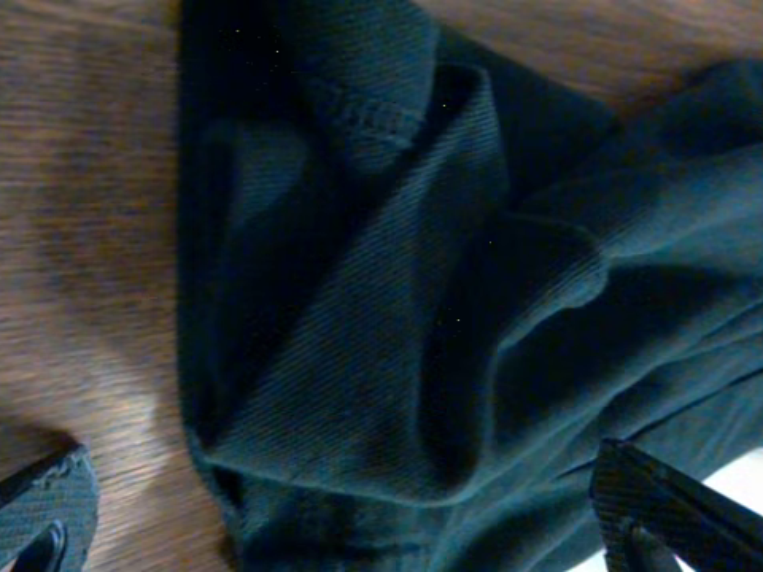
Gripper pointing at the large plain black fabric garment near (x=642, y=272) with under 5 cm of offset from its axis?
(A) Yes
(B) No
Answer: B
Along the approach axis only, how far from the fingertips to the large plain black fabric garment?
(A) 3.8 cm
(B) 8.4 cm
(C) 5.6 cm
Answer: B
